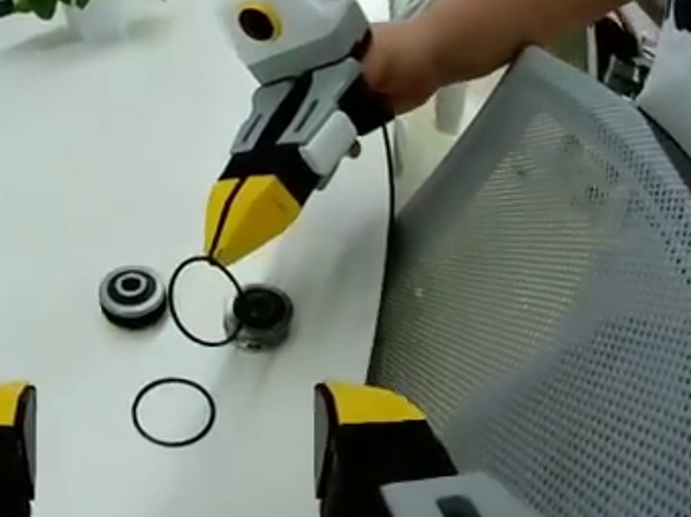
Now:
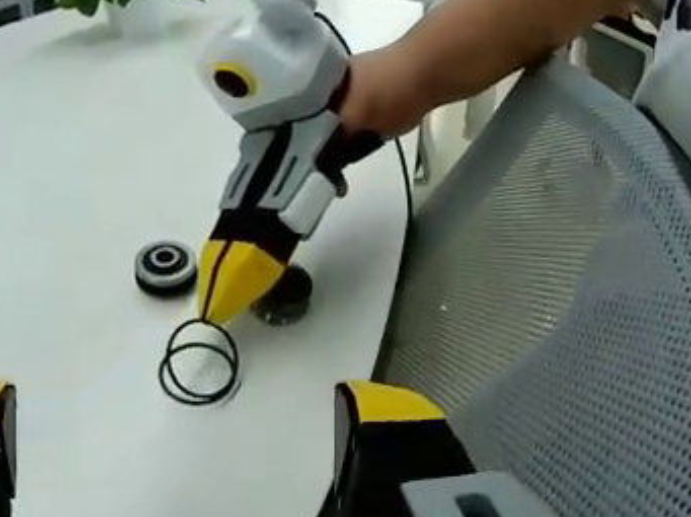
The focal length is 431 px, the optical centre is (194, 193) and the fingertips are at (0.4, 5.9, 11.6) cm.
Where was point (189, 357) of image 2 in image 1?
[165, 392]
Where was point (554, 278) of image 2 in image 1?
[547, 286]
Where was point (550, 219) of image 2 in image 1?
[543, 223]
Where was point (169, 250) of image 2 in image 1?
[135, 276]
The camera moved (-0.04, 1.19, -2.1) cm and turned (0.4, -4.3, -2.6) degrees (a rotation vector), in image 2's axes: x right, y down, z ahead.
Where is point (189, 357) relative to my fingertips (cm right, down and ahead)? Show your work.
Same point in image 1: (165, 392)
Lens distortion: too large to triangulate
Depth by eye ≈ 24.4 cm
Right of the camera ≈ -0.3 cm
Down from the camera ≈ 9.8 cm
From the fingertips = (right, down, depth) - fingertips = (-0.3, 9.8, 24.4) - (0.4, 5.9, 11.6) = (-0.7, 3.9, 12.8) cm
Is that point where the fingertips would close? no
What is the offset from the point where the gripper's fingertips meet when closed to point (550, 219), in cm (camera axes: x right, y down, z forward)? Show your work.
Same point in image 1: (543, 223)
Lens distortion: too large to triangulate
Depth by eye ≈ 19.1 cm
Right of the camera ≈ 21.2 cm
Down from the camera ≈ 1.6 cm
From the fingertips = (right, down, depth) - fingertips = (21.2, 1.6, 19.1) - (0.4, 5.9, 11.6) = (20.8, -4.3, 7.5) cm
Is that point where the fingertips would close? no
